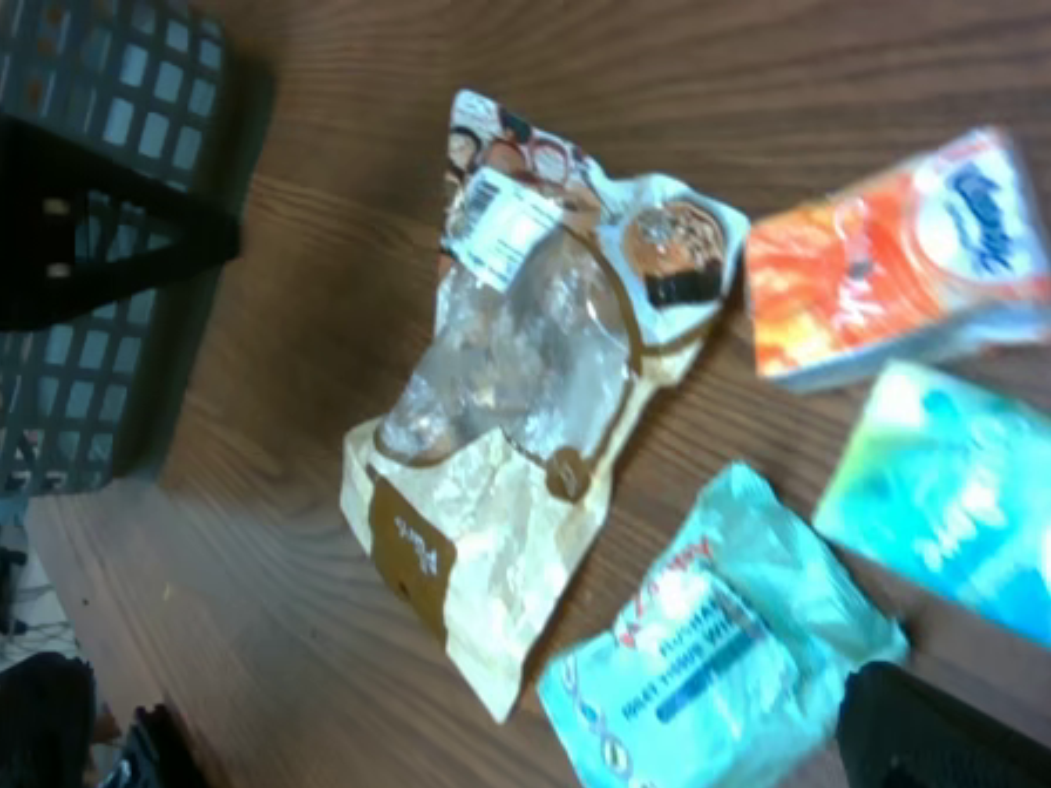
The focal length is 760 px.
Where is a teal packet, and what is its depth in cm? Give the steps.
Position in the image: (693, 700)
Edge pixels: (632, 601), (794, 764)
Size in the image = √((794 - 632)² + (764 - 601)²) = 230 px
Physical size ≈ 6.4 cm
Distance = focal length · physical size / size in the image = 760 · 6.4 / 230 = 21.1 cm
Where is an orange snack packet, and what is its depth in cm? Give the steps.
Position in the image: (902, 270)
Edge pixels: (876, 176), (915, 360)
Size in the image = √((915 - 876)² + (360 - 176)²) = 188 px
Physical size ≈ 5.2 cm
Distance = focal length · physical size / size in the image = 760 · 5.2 / 188 = 21.0 cm
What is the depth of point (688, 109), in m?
0.289
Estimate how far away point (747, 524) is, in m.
0.232
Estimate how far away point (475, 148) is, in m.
0.321
